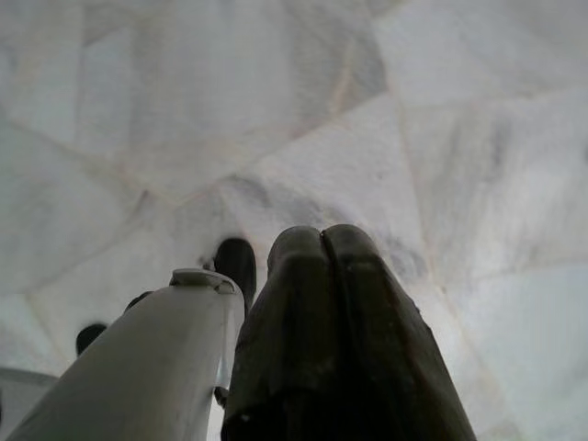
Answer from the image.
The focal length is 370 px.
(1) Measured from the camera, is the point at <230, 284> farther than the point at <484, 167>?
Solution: No
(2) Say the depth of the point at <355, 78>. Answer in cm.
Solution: 66 centimetres
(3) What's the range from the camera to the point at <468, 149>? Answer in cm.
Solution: 67 centimetres
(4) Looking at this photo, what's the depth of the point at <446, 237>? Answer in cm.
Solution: 66 centimetres
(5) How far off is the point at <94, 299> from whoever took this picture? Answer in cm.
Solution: 64 centimetres
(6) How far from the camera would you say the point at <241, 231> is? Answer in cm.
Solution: 65 centimetres
